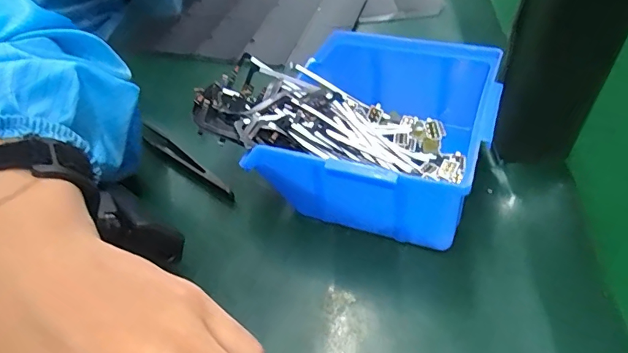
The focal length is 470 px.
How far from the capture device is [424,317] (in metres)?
0.27

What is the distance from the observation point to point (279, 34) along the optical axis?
0.45m

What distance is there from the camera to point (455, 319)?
0.858 feet

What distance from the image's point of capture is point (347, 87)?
0.35 meters

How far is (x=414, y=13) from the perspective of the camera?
0.47 metres

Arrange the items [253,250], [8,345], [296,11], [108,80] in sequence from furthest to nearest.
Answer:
[296,11] > [253,250] > [108,80] > [8,345]

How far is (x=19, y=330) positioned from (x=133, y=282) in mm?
41

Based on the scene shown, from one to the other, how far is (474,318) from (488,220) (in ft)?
0.21

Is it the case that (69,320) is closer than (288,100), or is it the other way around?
(69,320)

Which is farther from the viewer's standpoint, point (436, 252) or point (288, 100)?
point (288, 100)

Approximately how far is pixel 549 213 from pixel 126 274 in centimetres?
24.4

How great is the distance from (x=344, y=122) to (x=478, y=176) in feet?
0.32

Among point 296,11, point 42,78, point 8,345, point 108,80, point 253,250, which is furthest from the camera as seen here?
point 296,11

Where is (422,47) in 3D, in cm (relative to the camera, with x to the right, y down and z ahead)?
(7.2, -8.6, 31.4)

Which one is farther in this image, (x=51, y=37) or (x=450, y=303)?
(x=51, y=37)

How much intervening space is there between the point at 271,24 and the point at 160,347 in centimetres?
36.5

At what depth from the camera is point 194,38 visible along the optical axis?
465mm

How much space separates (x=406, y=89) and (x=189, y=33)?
0.25m

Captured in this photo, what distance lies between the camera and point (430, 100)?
33.8 centimetres

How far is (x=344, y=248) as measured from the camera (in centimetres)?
29.5

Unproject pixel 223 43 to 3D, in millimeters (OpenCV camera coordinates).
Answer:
(-87, -128, 453)

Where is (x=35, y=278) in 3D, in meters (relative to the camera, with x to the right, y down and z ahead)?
(-0.104, 0.038, 0.175)

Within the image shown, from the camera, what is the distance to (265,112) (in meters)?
0.30
